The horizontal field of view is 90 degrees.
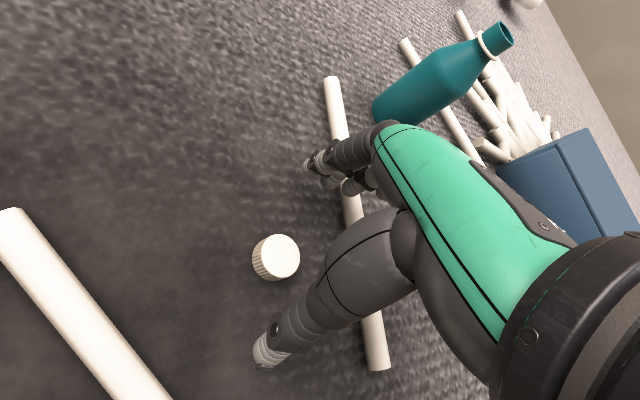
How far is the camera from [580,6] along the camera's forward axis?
1555 mm

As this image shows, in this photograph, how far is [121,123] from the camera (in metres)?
0.18

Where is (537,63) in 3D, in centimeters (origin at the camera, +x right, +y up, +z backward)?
(58.2, 36.6, -85.9)

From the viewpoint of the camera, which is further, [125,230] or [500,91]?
[500,91]

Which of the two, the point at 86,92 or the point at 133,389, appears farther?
the point at 86,92

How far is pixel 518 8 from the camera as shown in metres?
0.95

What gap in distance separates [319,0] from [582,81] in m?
1.32

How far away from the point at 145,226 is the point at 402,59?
36.8cm

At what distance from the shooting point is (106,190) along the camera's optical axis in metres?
0.17

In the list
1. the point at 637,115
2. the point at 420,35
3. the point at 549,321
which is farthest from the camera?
the point at 637,115

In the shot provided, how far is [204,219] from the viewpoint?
193 mm

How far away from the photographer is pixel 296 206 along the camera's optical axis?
237 mm

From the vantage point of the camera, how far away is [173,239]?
0.589 ft

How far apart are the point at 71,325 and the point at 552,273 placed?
0.549ft

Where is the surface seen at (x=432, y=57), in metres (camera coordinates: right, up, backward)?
(0.097, 0.122, -0.276)

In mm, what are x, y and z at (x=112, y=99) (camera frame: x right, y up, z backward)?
(-120, 58, -185)

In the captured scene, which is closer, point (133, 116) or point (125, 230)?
point (125, 230)

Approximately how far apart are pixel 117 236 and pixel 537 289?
0.18 metres

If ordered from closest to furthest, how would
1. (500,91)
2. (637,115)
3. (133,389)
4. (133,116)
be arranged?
(133,389)
(133,116)
(500,91)
(637,115)

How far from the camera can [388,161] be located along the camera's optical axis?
117 millimetres

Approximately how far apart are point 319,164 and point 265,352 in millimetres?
106

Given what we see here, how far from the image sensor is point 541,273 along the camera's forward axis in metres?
0.07

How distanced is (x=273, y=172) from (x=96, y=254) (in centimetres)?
11.8
